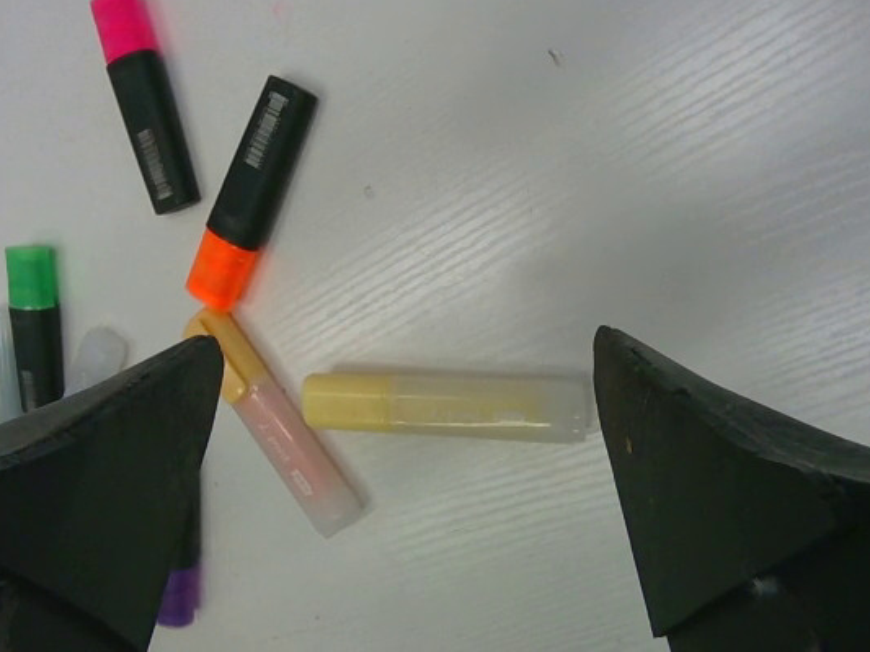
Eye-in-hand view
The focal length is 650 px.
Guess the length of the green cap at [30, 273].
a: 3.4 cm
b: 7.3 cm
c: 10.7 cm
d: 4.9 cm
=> a: 3.4 cm
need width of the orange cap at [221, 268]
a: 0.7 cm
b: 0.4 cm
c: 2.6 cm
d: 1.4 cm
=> c: 2.6 cm
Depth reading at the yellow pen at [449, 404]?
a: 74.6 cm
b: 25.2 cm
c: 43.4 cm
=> b: 25.2 cm
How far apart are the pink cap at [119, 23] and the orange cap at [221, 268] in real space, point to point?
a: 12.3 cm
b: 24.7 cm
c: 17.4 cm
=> a: 12.3 cm
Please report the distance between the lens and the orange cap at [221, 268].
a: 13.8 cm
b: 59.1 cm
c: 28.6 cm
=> c: 28.6 cm
